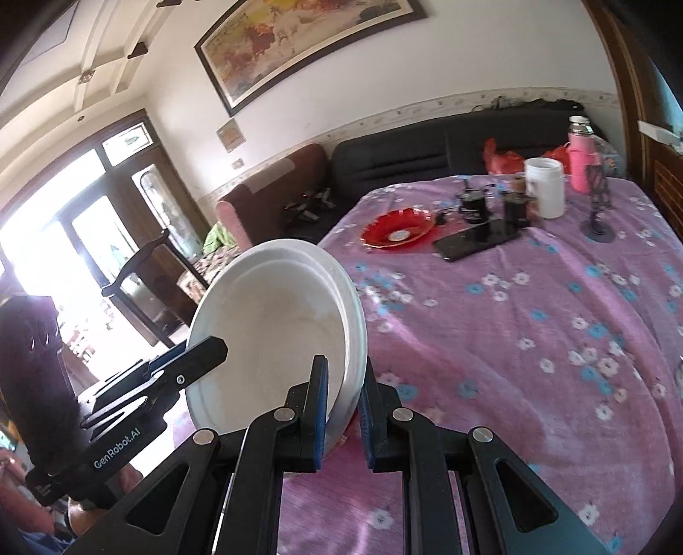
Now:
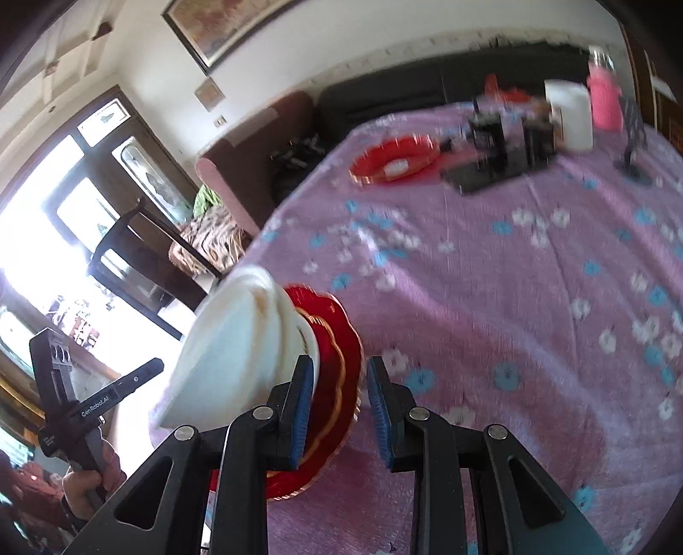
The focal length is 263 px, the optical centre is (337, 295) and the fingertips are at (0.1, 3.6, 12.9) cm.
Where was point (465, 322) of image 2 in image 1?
[439, 354]
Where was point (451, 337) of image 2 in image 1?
[429, 364]
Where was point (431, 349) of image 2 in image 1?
[415, 372]
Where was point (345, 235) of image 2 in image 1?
[356, 290]
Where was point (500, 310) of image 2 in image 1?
[465, 346]
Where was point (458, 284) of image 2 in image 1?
[436, 329]
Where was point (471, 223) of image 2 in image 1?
[451, 284]
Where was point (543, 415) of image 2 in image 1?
[493, 414]
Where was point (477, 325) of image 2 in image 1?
[447, 356]
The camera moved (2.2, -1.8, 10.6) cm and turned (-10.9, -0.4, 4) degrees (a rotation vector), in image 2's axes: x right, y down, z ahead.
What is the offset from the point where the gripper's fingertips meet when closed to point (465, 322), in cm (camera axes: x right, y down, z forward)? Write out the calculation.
Same point in image 1: (439, 354)
Lens distortion: too large to triangulate
Depth by eye ≈ 21.5 cm
Right of the camera ≈ 11.5 cm
Down from the camera ≈ 2.4 cm
From the fingertips = (right, down, depth) - fingertips = (11.5, 2.4, 21.5) - (0.1, 3.6, 12.9) = (11.4, -1.2, 8.6) cm
Would closing now pinch that exact spot? no
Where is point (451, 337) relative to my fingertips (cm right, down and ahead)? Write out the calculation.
Same point in image 1: (429, 364)
Lens distortion: too large to triangulate
Depth by eye ≈ 21.3 cm
Right of the camera ≈ 10.0 cm
Down from the camera ≈ 3.7 cm
From the fingertips = (right, down, depth) - fingertips = (10.0, 3.7, 21.3) - (0.1, 3.6, 12.9) = (9.9, 0.1, 8.4) cm
Would closing now pinch that exact spot? no
